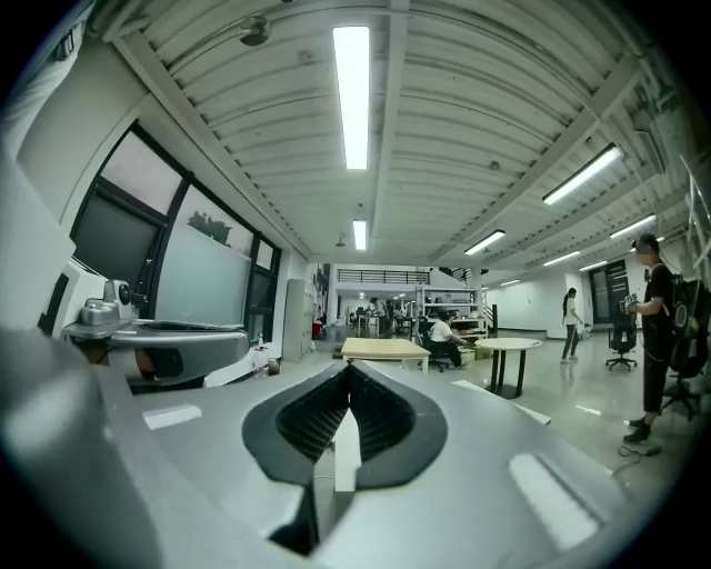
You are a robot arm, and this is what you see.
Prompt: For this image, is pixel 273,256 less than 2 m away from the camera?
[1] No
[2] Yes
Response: [1]

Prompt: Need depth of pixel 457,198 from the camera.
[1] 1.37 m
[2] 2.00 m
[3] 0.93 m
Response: [2]

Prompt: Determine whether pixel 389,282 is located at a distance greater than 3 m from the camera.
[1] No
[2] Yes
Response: [2]

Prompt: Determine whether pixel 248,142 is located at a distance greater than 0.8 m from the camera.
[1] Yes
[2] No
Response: [1]

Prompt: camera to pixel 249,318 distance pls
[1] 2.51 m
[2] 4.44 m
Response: [1]

